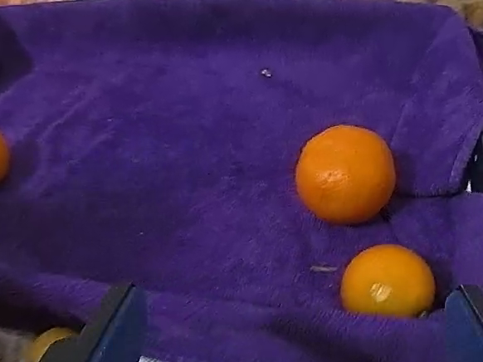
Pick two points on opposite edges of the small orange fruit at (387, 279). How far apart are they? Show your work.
Physical size ≈ 3.4 cm
Opposite edges: (342, 277), (435, 283)
Apparent size = √((435 - 342)² + (283 - 277)²) = 93 px
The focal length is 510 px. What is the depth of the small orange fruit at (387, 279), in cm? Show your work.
Depth = focal length × physical size / apparent size = 510 × 3.4 / 93 = 18.6 cm
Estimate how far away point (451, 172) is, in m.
0.215
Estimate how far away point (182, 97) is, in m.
0.289
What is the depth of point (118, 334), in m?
0.091
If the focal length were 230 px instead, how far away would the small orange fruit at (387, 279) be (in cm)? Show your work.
Depth = focal length × physical size / apparent size = 230 × 3.4 / 93 = 8.4 cm
